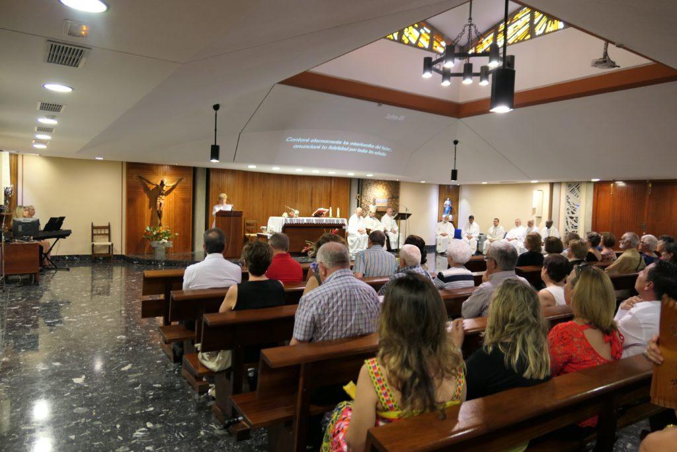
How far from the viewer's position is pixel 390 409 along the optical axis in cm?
135

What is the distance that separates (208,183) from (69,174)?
2975 mm

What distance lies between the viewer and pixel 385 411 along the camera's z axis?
136cm

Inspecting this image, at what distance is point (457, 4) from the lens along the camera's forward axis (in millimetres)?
3445

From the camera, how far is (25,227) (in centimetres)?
698

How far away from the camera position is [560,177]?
965 cm

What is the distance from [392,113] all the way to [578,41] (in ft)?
11.3

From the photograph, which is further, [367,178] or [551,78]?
[367,178]

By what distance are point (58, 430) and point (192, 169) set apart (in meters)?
8.63

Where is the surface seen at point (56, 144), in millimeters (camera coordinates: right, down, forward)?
(-4643, -1339, 7098)

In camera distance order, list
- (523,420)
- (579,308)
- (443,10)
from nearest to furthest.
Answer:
(523,420) → (579,308) → (443,10)

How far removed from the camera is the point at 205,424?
2.70 m

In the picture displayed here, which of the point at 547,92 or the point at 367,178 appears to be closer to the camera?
the point at 547,92

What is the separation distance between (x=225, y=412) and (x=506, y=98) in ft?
10.1

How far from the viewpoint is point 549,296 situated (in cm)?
312

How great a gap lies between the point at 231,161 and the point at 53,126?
3.92 metres

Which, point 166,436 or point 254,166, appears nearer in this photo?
point 166,436

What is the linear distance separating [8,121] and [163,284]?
2990mm

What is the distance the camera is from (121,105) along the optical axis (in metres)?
4.00

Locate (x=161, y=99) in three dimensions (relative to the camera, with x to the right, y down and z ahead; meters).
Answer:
(-1.61, -1.15, 3.92)

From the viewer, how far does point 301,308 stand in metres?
2.18

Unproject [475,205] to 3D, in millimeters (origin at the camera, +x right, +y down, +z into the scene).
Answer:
(4622, -694, 14594)

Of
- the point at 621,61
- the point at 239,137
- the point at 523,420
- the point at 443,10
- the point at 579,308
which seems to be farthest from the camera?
the point at 239,137
